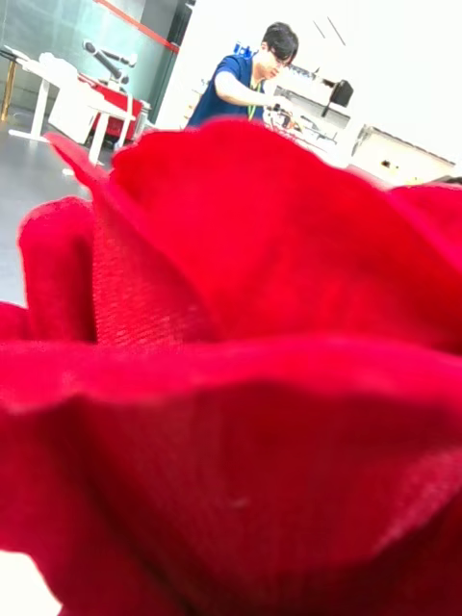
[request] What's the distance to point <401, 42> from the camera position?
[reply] about 13.9 feet
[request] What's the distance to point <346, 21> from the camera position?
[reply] about 14.4 feet
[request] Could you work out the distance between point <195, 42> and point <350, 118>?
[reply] about 7.1 feet
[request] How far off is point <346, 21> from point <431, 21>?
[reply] about 3.0 feet
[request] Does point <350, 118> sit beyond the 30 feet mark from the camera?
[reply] nope
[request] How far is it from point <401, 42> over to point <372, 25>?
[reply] about 1.3 feet
